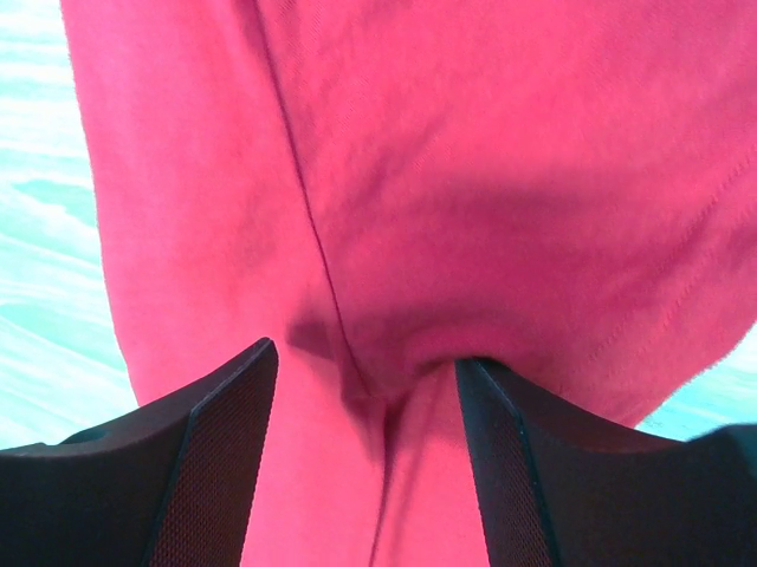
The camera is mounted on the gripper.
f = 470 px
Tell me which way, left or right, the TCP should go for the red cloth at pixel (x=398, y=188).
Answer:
right
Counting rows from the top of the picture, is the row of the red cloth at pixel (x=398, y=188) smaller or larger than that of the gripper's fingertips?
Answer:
smaller
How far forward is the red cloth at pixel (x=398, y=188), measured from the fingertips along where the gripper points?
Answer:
approx. 2cm
